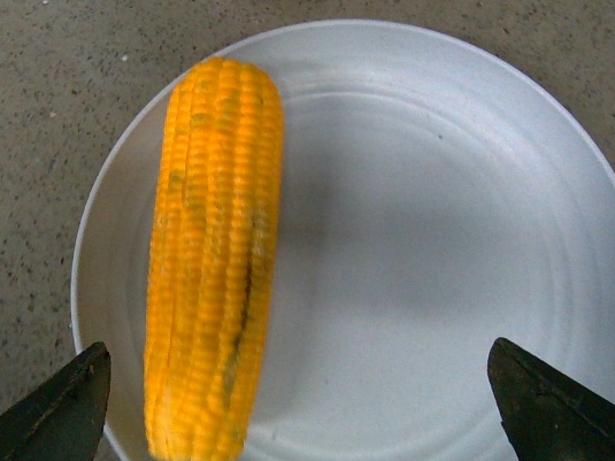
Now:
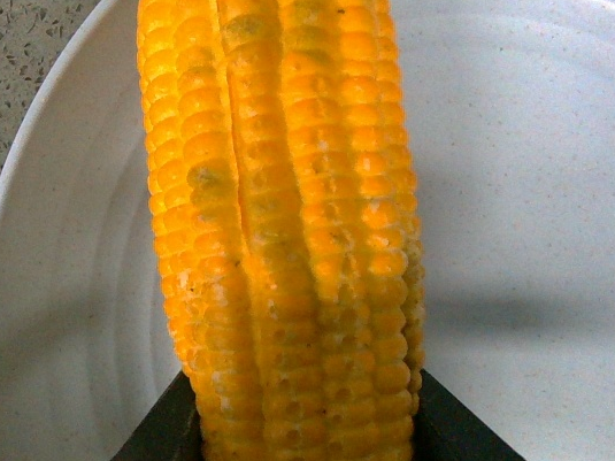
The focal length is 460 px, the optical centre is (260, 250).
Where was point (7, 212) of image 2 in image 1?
[95, 194]
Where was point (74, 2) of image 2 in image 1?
[135, 95]
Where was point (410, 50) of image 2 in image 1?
[316, 127]
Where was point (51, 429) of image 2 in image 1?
[103, 311]
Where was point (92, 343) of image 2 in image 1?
[129, 272]
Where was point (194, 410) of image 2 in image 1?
on the gripper
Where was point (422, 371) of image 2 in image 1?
on the gripper
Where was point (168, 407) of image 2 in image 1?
on the gripper
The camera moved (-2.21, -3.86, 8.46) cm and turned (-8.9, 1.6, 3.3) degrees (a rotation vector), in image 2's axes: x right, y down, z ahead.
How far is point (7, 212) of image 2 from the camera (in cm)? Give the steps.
Match in image 1: (95, 194)
Lens distortion: small
With the camera's turn undone = (95, 194) rotated by (8.9, -1.6, -3.3) degrees = (70, 129)
Disparity in y = 129 - 212 = -83 px
Pixels from centre = 129 - 250 = -121 px
Depth = (focal length · move down - pixels from centre · move ahead) / disparity = (460 · (-3.86) - (-121) · 8.46) / (-83) = (-1775.6 - (-1023.66)) / (-83) = -751.94 / (-83) = 9.1 cm
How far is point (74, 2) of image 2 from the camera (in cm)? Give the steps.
Match in image 1: (135, 95)
Lens distortion: small
With the camera's turn undone = (135, 95) rotated by (8.9, -1.6, -3.3) degrees = (101, 17)
Disparity in x = 101 - 74 = 27 px
Pixels from centre = 101 - 260 = -159 px
Depth = (focal length · move right - pixels from centre · move ahead) / disparity = (460 · (-2.21) - (-159) · 8.46) / 27 = (-1016.6 - (-1345.14)) / 27 = 328.54 / 27 = 12.2 cm
